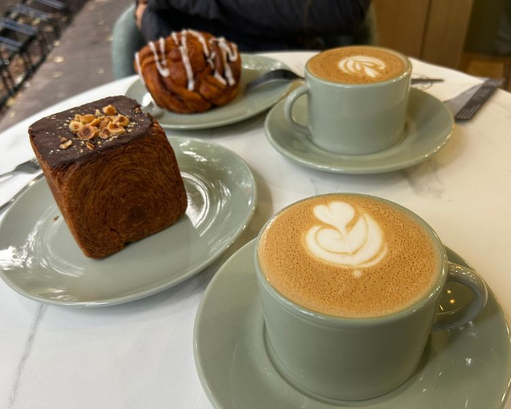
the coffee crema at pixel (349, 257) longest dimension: 9.5 centimetres
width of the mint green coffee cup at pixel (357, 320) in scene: 10.7 centimetres
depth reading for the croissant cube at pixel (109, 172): 46.8 centimetres
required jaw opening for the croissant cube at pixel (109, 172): 8.7 centimetres
